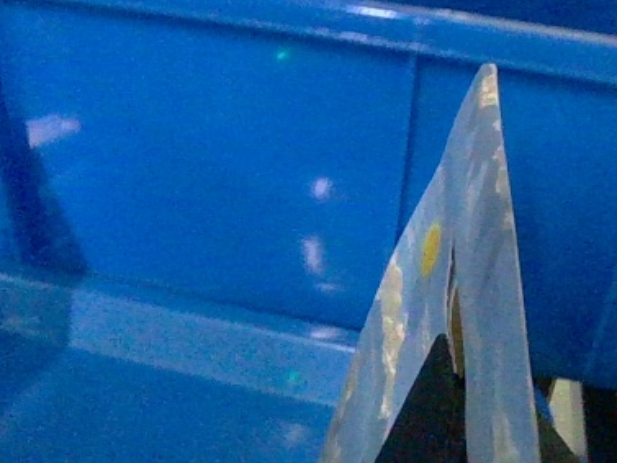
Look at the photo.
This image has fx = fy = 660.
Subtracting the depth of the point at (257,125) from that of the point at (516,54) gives -4.6 centimeters.
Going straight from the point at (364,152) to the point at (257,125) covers 4.4 centimeters.
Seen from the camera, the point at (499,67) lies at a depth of 23.0 centimeters.
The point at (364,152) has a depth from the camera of 25.5 centimeters.
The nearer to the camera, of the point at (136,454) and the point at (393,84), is the point at (393,84).
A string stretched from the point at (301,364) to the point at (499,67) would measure 16.6 centimeters.
